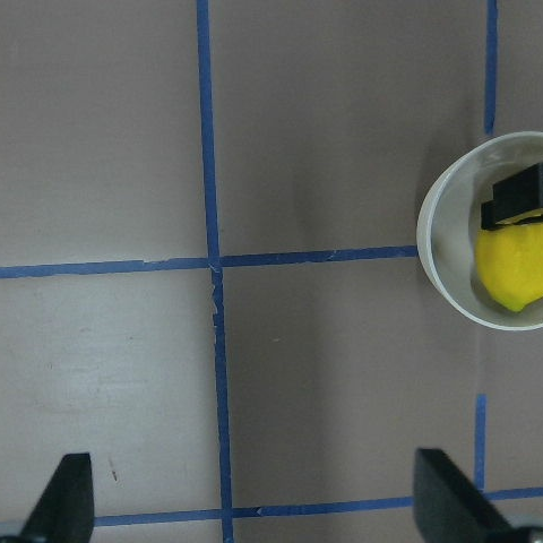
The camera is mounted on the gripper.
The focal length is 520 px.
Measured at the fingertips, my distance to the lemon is 35.1 centimetres.
